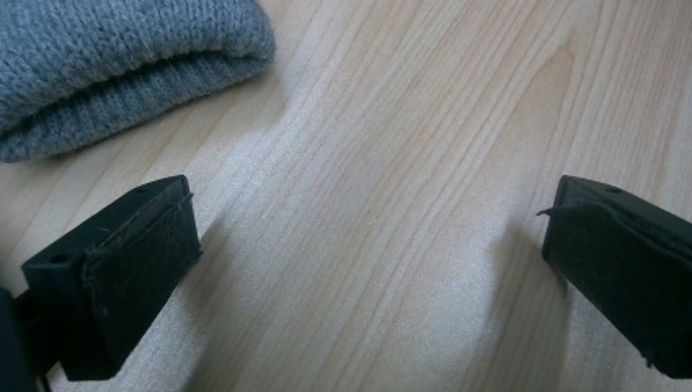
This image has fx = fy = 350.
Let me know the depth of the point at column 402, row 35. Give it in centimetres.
~12.5cm

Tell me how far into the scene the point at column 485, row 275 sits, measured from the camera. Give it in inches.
~3.6in

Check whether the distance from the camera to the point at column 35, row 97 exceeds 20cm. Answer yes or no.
No

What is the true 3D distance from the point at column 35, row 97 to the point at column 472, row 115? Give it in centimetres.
~11.7cm

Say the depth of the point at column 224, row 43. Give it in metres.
~0.094m

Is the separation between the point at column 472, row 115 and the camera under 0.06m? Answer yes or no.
No

